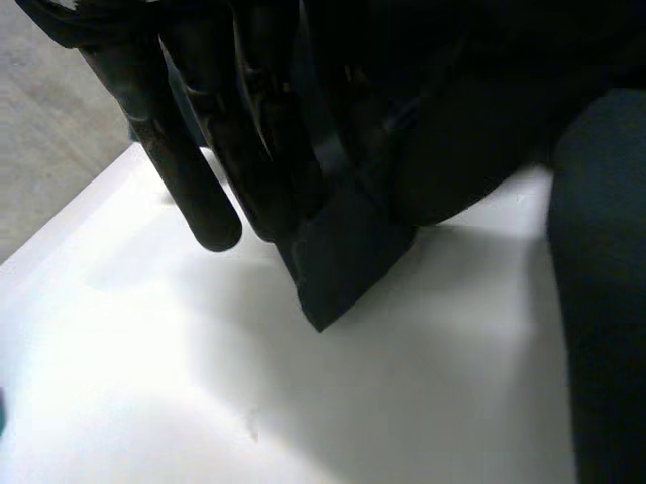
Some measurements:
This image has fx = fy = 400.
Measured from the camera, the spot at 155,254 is twenty-four centimetres away.
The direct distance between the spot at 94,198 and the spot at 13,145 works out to fourteen centimetres.
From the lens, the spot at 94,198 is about forty-five centimetres away.
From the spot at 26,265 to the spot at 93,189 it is fourteen centimetres.
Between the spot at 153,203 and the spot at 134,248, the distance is five centimetres.
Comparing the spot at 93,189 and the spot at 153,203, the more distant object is the spot at 93,189.
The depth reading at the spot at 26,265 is thirty-nine centimetres.
